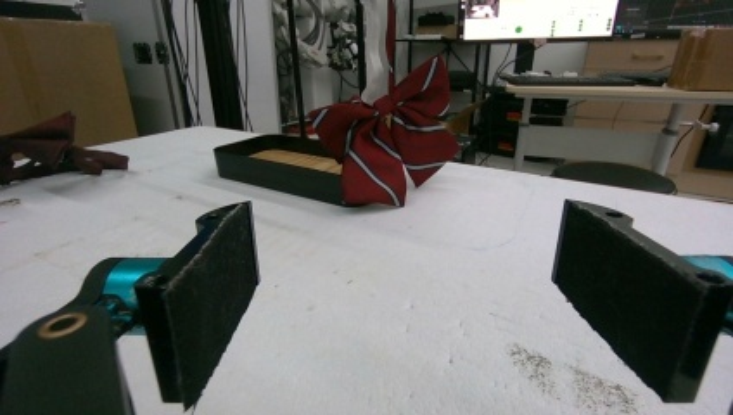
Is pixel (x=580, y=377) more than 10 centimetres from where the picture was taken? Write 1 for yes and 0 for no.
1
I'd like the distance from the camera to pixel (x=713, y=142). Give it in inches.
I'd say 78.3 inches.
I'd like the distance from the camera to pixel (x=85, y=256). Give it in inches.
Its depth is about 10.3 inches.
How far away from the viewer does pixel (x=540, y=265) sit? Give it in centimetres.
I'd say 24.8 centimetres.
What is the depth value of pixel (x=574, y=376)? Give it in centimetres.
It's about 16.5 centimetres away.
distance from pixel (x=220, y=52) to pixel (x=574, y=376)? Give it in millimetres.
They're about 1516 millimetres apart.
